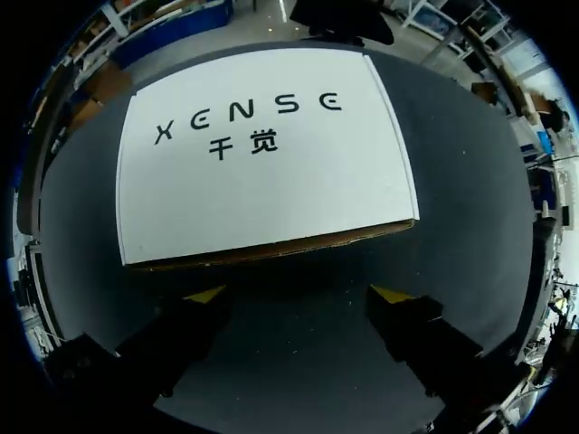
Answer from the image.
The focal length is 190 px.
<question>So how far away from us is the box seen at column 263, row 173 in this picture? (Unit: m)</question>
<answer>around 0.104 metres</answer>
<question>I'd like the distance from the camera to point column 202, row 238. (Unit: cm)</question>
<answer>around 9.9 centimetres</answer>
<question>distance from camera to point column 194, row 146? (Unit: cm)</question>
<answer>around 10.0 centimetres</answer>
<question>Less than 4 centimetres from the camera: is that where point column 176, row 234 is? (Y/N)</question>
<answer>N</answer>
